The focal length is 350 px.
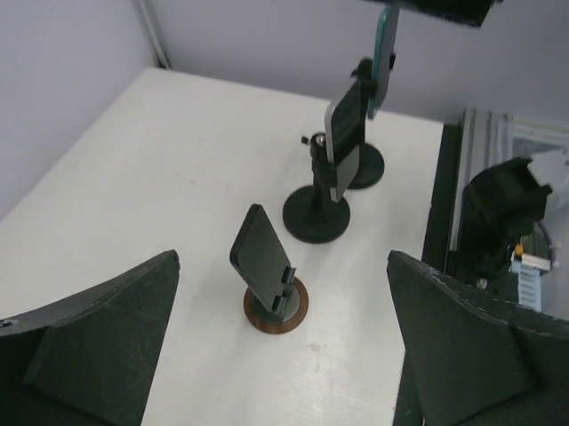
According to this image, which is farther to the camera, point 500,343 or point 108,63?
point 108,63

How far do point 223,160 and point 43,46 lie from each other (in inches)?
14.27

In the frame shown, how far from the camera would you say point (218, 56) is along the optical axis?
0.825m

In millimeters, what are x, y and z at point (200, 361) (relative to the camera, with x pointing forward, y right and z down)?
(467, -116, 193)

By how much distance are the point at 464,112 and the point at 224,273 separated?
586mm

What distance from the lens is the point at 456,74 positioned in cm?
66.8

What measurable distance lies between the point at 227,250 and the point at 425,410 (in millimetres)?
468

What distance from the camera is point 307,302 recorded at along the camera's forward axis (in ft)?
1.647

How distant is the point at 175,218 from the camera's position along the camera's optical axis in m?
0.596

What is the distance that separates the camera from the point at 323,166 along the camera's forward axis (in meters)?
0.409

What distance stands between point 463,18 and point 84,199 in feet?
2.088

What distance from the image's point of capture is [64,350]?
74 mm

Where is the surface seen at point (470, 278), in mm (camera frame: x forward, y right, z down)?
(505, 268, 87)

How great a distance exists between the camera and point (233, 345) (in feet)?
1.564

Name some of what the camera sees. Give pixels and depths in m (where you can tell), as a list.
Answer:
- grey slab [342, 133]: 0.388 m
- teal-edged slab [384, 44]

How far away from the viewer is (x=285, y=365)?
1.510 feet

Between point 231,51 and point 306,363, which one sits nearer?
point 306,363
